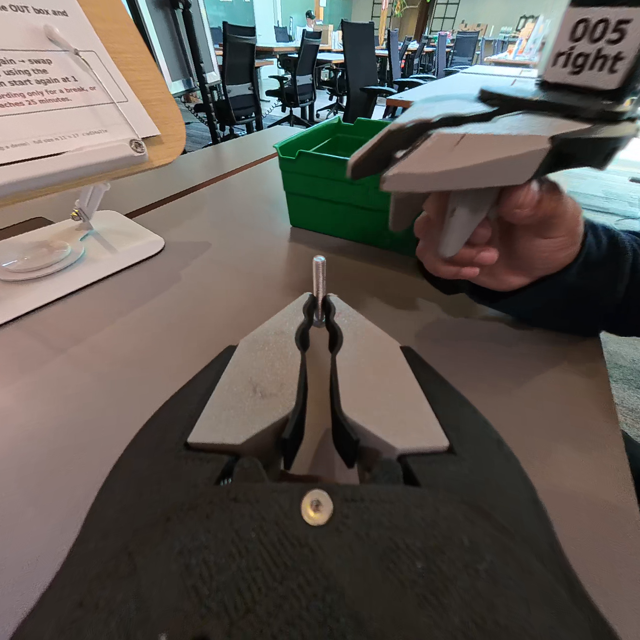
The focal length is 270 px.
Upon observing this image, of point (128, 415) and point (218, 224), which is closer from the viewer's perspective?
point (128, 415)

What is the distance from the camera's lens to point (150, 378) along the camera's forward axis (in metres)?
0.214

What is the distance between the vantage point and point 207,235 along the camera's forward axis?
0.368m

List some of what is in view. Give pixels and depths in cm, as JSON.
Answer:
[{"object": "silver bolt", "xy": [318, 280], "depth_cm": 12.8}, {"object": "white stand", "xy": [69, 242], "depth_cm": 33.0}, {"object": "green bin", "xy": [329, 187], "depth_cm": 32.0}]

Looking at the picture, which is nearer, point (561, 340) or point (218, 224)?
point (561, 340)

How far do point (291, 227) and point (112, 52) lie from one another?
233mm

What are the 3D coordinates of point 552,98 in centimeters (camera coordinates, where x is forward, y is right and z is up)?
(13.6, 11.8, 11.2)

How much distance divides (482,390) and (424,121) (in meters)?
0.195

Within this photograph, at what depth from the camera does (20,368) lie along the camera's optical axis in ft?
0.710

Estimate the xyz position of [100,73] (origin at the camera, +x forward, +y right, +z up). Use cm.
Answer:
(23.5, -19.3, 21.6)

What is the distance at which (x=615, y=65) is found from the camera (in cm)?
13.6

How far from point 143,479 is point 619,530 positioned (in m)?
0.249

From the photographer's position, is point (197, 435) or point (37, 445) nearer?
point (197, 435)

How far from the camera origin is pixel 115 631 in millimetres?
37

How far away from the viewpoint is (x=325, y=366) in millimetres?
227

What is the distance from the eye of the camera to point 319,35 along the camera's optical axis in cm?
306.5

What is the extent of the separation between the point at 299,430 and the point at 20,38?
0.350 m

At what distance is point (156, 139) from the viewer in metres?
0.272
